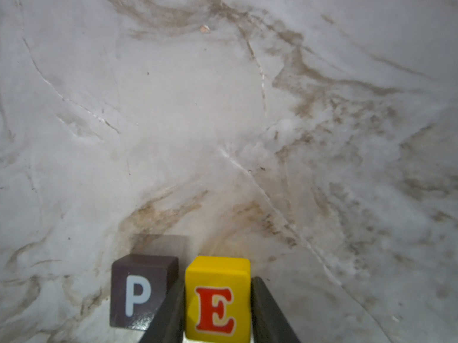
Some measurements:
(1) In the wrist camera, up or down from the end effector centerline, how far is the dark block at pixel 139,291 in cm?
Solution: 0.1 centimeters down
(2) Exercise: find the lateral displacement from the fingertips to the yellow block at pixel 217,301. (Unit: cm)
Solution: 0.1 centimeters left
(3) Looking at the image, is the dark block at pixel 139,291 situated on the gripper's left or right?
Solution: left
